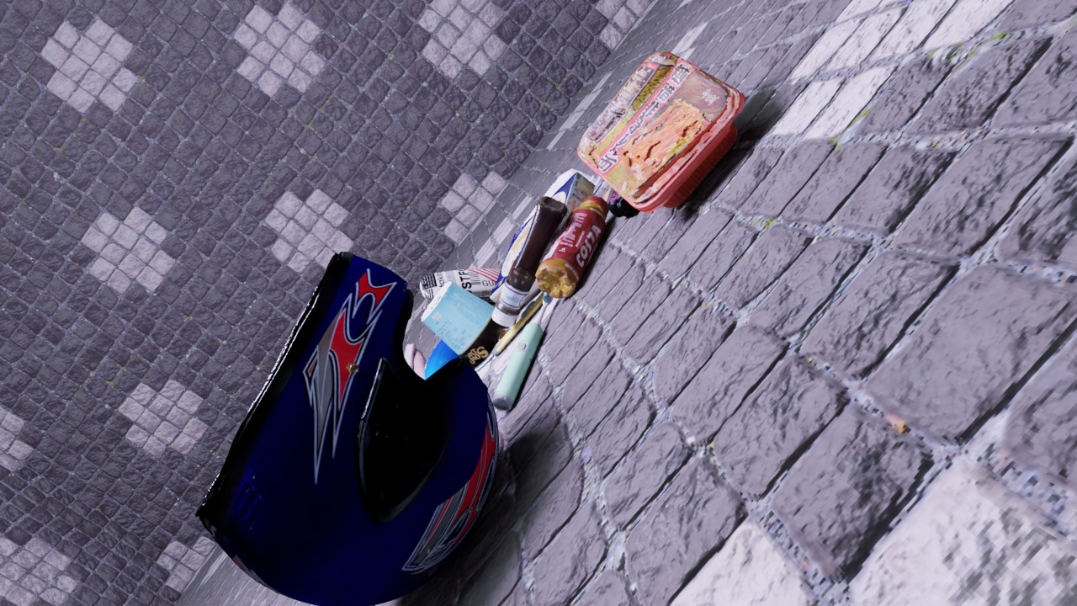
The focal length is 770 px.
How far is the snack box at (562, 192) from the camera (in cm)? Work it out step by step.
Opposite edges: (572, 169), (496, 301)
Physical span ≈ 24.8 cm
Span in pixels = sqrt((572 - 496)^2 + (301 - 169)^2) = 152 px
Distance = focal length * physical span / span in pixels = 770 * 24.8 / 152 = 125.6 cm
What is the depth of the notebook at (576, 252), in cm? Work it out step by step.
Opposite edges: (598, 196), (549, 295)
Physical span ≈ 18.0 cm
Span in pixels = sqrt((598 - 549)^2 + (295 - 196)^2) = 110 px
Distance = focal length * physical span / span in pixels = 770 * 18.0 / 110 = 126.0 cm
